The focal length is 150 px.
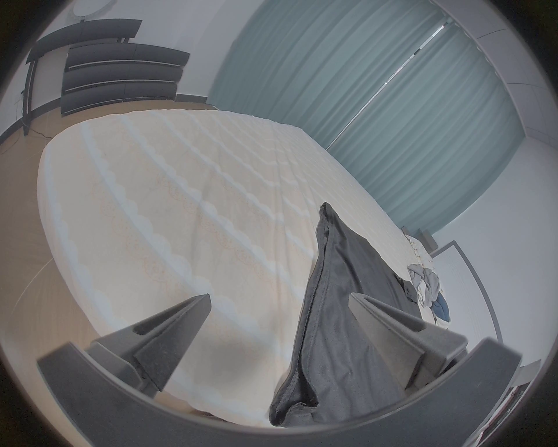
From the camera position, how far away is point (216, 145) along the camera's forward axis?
0.28 meters

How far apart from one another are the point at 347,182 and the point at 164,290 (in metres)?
0.93

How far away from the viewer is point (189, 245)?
5.59 inches

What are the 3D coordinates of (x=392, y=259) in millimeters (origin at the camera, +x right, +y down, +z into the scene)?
(478, 148, 528)

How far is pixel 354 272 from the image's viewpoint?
0.28 metres

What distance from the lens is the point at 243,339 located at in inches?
4.66

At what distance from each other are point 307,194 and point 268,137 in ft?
0.91

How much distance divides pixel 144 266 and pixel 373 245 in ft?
1.87

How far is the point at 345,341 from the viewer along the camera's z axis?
0.17m

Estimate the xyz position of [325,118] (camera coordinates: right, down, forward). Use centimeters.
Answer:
(47.8, -106.3, 130.2)

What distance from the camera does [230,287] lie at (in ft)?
0.47

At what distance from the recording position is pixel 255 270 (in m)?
0.17

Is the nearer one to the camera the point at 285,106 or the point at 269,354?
the point at 269,354

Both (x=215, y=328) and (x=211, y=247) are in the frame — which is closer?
(x=215, y=328)

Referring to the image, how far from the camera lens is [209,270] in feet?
0.46

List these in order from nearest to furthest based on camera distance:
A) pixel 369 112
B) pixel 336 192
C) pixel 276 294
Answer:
1. pixel 276 294
2. pixel 336 192
3. pixel 369 112

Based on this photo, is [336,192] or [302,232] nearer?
[302,232]

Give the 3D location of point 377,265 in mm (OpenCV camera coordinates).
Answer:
(287, 119, 376)

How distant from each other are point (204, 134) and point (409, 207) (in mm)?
2007

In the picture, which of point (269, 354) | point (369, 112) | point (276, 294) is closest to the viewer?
point (269, 354)

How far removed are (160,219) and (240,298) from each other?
0.12 metres

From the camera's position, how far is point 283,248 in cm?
21.7

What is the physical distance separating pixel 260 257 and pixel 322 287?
4.09 inches
